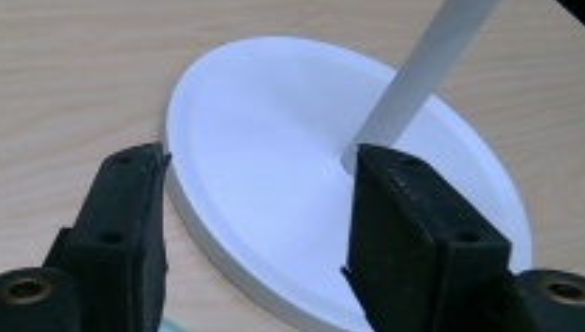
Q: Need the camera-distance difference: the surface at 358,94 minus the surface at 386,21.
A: -10.0 centimetres
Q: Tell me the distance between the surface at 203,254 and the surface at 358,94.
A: 16.1 centimetres
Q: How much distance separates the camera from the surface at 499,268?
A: 8.3 centimetres
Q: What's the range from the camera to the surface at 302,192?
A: 30.4 centimetres
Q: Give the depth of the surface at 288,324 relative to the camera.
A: 26.2 centimetres
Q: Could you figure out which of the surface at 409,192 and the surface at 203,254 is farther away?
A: the surface at 203,254
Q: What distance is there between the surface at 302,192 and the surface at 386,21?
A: 22.6 centimetres
